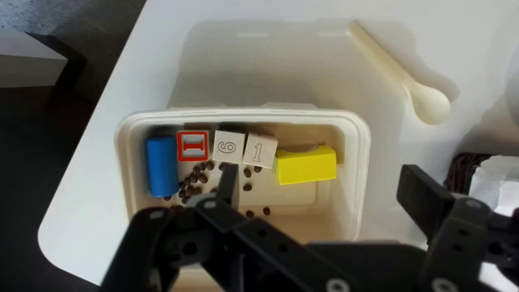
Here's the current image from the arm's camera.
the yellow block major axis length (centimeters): 6.3
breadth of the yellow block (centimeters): 3.2
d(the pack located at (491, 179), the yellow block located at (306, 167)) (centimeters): 16.5
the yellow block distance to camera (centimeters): 30.2
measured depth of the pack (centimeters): 26.7
